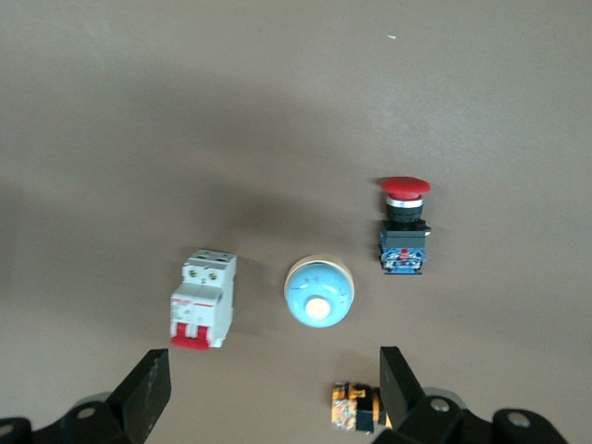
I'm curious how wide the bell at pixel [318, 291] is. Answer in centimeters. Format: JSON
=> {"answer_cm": 6.2}
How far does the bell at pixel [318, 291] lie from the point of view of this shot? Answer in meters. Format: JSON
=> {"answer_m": 0.304}
